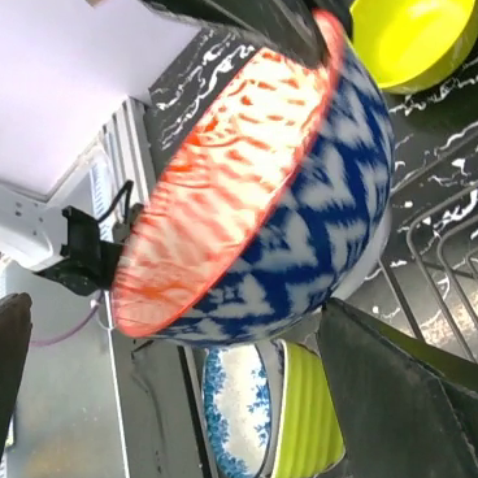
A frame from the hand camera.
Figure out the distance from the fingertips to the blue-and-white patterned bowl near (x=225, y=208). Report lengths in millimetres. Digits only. 64
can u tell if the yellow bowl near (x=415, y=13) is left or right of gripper right
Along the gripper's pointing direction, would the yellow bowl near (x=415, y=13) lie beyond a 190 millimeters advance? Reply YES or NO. YES
